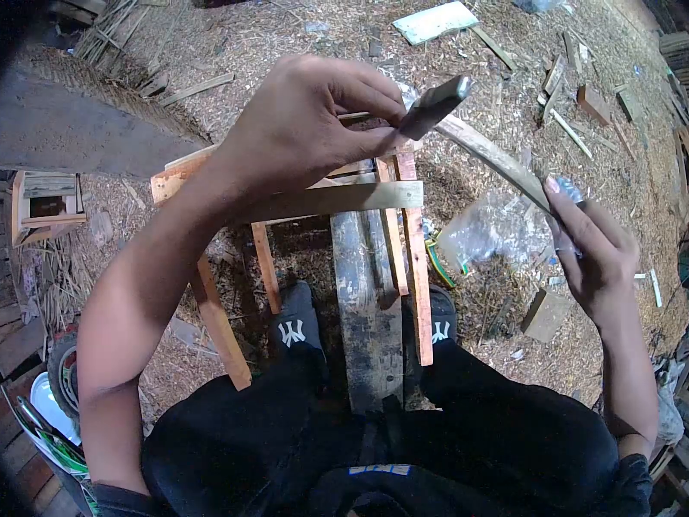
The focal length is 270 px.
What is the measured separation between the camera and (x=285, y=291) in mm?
540

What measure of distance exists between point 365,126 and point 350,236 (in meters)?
0.276

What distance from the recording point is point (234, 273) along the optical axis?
0.537 metres

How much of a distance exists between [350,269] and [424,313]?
227mm

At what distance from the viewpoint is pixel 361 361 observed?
1.606ft

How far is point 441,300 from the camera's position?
50.3 cm

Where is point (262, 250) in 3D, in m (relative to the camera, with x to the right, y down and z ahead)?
(-0.136, -0.014, 0.422)

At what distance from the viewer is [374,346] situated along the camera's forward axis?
0.485 m

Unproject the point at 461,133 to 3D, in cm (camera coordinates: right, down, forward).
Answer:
(7.0, -7.8, 13.7)

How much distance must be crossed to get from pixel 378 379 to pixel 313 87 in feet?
1.679

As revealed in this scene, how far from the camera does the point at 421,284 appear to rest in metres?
0.237

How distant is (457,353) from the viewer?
412 mm

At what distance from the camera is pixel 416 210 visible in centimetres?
21.5

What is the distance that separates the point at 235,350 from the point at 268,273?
0.182 metres

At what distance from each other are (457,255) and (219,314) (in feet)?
1.446

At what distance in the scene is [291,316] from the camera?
1.682ft

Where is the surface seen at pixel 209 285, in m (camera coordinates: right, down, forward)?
(-0.137, 0.026, 0.241)

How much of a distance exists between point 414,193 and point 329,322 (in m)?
0.406
